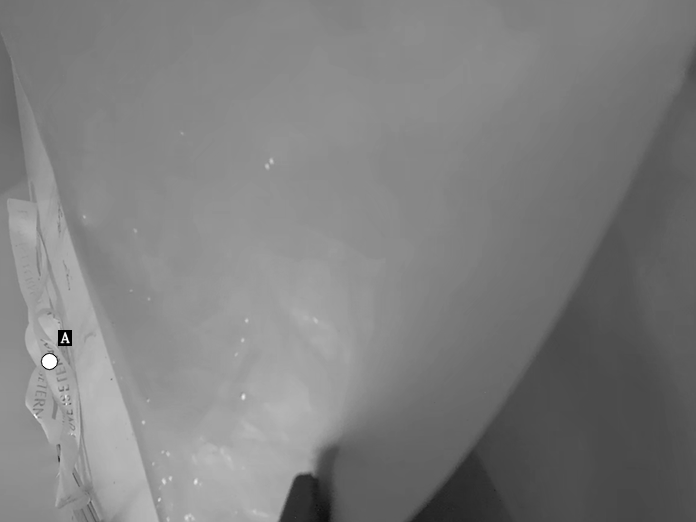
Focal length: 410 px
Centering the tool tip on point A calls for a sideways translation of 0.263 m to the left.
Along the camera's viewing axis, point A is 0.399 m out.
